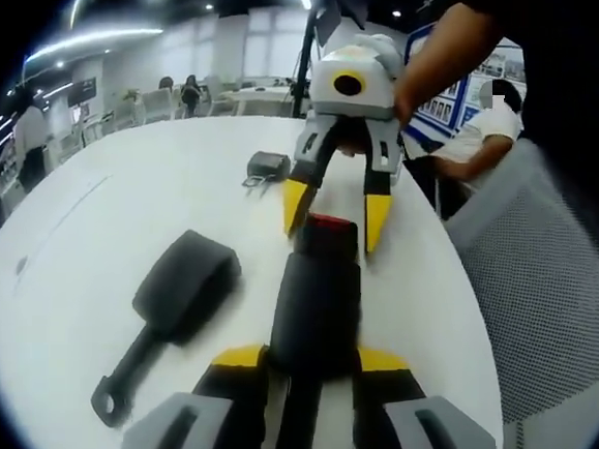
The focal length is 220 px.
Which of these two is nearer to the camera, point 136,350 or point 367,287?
point 136,350

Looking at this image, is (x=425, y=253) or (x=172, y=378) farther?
(x=425, y=253)

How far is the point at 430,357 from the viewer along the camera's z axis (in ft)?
0.38

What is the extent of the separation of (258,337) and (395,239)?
169 millimetres

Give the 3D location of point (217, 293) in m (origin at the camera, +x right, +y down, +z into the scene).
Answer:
(-0.058, 0.048, 0.142)

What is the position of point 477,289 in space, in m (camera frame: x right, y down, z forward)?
(0.198, 0.067, 0.176)

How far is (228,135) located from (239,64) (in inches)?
186.12

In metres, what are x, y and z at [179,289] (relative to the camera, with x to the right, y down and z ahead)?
(-0.076, 0.039, 0.118)

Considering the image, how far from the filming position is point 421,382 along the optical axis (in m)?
0.10

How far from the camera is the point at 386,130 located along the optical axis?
18.6 centimetres

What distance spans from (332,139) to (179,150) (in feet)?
1.03

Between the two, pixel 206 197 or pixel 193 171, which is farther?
pixel 193 171

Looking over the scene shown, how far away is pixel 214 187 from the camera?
0.26 meters

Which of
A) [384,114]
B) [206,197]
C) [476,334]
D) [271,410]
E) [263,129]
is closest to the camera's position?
[271,410]

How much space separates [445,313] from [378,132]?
0.578ft

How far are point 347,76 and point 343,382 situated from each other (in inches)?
9.08

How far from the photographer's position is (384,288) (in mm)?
164

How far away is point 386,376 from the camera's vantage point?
0.07m

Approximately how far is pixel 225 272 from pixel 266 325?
0.05m

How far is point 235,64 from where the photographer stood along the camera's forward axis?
3.67 m

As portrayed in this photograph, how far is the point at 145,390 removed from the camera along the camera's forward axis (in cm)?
7.7

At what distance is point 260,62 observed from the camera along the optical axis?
3.69m

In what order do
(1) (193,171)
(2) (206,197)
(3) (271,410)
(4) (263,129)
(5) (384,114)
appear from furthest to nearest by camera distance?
(4) (263,129), (1) (193,171), (2) (206,197), (5) (384,114), (3) (271,410)
